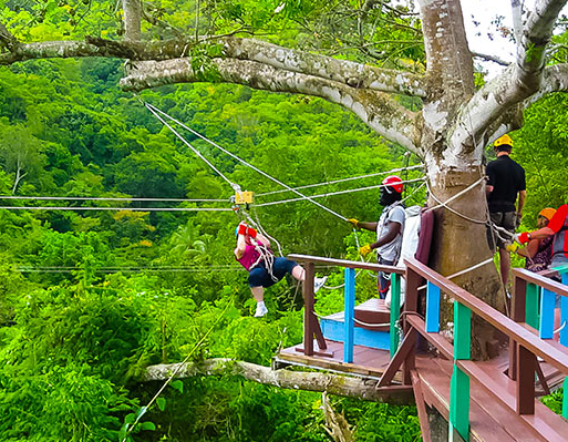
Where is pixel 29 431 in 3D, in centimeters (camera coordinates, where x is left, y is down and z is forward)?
(262, 216, 776)

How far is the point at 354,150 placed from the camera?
22.4 meters

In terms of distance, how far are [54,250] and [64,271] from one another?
94 cm

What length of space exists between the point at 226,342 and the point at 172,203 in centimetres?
1774

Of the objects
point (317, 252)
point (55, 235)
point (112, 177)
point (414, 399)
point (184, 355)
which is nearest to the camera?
point (414, 399)

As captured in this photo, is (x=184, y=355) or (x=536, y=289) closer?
(x=536, y=289)

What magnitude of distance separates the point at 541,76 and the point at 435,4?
1.14 meters

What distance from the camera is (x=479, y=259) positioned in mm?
6370

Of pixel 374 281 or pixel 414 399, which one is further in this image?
pixel 374 281

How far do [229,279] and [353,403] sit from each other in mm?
11011

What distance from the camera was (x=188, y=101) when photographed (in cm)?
2629

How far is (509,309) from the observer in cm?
696

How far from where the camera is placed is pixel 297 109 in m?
23.5

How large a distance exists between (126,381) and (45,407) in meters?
1.46

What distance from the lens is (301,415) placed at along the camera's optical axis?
357 inches

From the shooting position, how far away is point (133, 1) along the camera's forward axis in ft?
25.9

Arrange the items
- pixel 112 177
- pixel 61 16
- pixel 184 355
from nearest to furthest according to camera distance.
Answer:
pixel 184 355
pixel 61 16
pixel 112 177

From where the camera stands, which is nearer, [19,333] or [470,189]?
[470,189]

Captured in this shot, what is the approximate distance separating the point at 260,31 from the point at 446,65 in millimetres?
2091

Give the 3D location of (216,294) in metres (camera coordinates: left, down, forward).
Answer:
(1.82, 1.98, 20.48)

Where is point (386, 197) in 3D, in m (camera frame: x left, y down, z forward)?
(-0.90, -0.20, 6.67)

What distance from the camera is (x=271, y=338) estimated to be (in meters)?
9.04

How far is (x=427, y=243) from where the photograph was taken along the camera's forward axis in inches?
248
